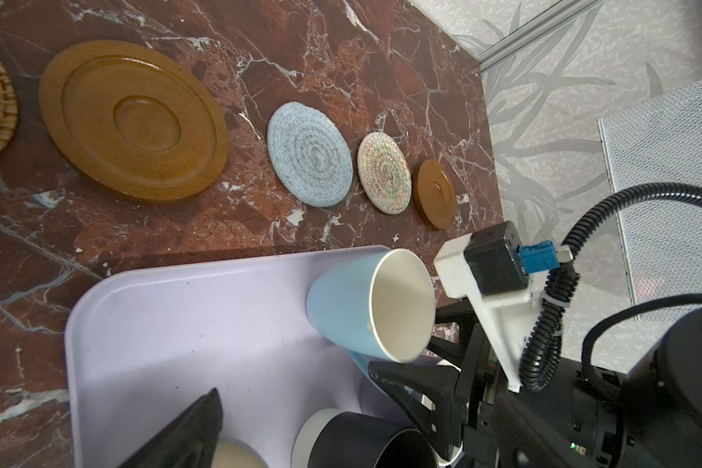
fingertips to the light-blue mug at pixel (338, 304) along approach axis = 125 millimetres.
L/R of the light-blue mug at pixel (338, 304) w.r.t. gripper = Left.
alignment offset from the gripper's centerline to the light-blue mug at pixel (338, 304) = Left 12 millimetres and down 52 millimetres.
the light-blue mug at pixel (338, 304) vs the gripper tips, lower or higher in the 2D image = Higher.
